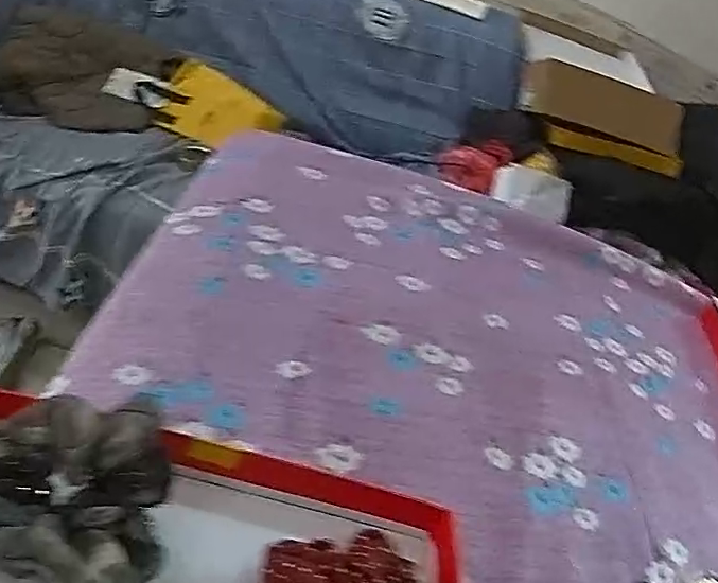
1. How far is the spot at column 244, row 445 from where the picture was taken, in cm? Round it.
approximately 37 cm
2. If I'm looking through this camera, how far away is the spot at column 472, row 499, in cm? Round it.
approximately 39 cm
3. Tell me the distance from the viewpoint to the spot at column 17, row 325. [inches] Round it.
approximately 53 in
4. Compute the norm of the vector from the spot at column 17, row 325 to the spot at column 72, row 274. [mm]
approximately 205 mm
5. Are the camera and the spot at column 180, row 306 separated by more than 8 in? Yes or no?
yes
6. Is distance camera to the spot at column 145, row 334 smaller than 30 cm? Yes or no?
no
